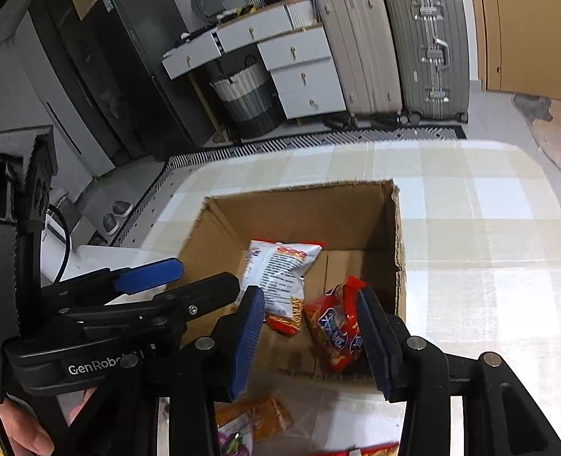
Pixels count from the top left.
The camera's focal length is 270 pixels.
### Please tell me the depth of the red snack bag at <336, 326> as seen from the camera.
Maybe 21.5 cm.

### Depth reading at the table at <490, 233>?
Roughly 24.5 cm.

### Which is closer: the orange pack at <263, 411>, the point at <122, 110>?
The orange pack at <263, 411> is closer to the camera.

